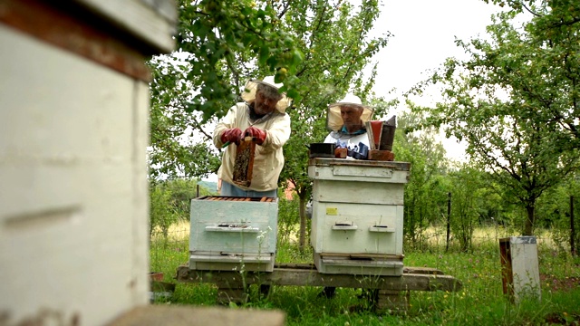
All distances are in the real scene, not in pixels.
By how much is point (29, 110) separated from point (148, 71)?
38cm

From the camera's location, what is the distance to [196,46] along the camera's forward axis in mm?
2758

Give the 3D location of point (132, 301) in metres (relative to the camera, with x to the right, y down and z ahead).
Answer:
(-0.33, 0.29, 1.05)

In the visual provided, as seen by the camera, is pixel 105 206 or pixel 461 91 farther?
pixel 461 91

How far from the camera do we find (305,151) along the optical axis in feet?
25.4

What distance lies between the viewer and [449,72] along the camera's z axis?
9.31 metres

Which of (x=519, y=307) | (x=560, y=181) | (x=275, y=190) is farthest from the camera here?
(x=560, y=181)

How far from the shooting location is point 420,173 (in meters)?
10.8

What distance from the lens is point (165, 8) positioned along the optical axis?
1032mm

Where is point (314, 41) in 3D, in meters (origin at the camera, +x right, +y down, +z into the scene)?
(0.37, -1.86, 7.68)

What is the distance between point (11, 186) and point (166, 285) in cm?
398

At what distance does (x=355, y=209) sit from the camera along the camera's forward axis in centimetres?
409

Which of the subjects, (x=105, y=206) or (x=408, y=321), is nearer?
(x=105, y=206)

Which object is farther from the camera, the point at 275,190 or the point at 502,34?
the point at 502,34

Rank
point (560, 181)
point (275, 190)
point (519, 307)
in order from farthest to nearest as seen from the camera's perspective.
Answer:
point (560, 181)
point (275, 190)
point (519, 307)

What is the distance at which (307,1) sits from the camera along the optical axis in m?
7.24

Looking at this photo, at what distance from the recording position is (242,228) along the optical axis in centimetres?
374

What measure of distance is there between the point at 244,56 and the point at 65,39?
277 inches

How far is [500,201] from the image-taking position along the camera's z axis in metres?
11.1

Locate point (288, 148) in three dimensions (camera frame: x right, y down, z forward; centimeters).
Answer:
(-2, -21, 744)

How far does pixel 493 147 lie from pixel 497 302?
6.04 m

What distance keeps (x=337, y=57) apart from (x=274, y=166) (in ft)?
11.8

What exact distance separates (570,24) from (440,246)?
604cm
